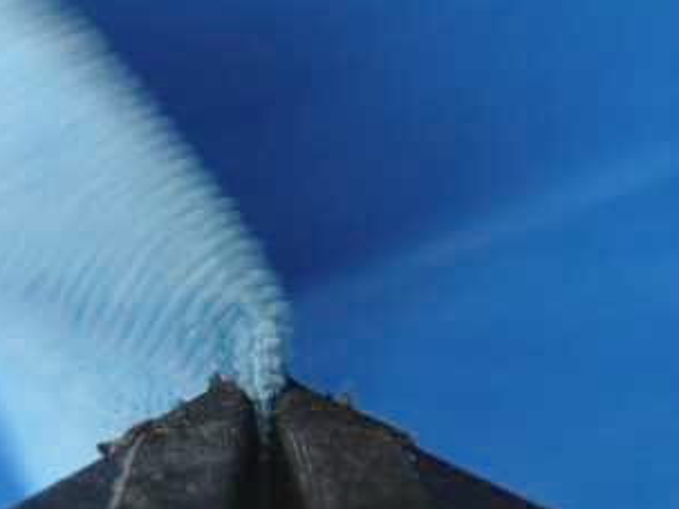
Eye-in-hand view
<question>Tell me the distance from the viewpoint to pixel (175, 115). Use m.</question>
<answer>0.309</answer>
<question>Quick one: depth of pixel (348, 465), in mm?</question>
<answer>118</answer>
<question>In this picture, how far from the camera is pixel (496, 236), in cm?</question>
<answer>30.6</answer>
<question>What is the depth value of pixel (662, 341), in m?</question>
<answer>0.302</answer>
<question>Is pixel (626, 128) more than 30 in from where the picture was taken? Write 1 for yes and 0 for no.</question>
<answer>0</answer>
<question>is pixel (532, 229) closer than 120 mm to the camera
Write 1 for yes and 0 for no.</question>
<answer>0</answer>
